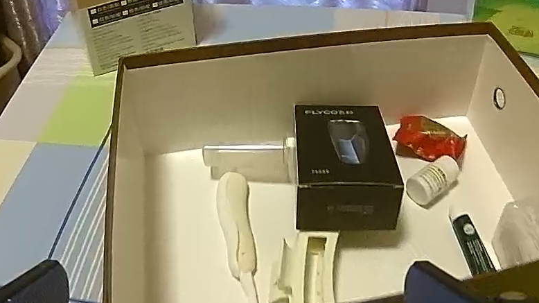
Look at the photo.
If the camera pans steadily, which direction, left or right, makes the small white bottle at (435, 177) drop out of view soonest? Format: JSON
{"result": "left"}
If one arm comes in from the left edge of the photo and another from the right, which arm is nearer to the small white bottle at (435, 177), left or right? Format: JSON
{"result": "right"}
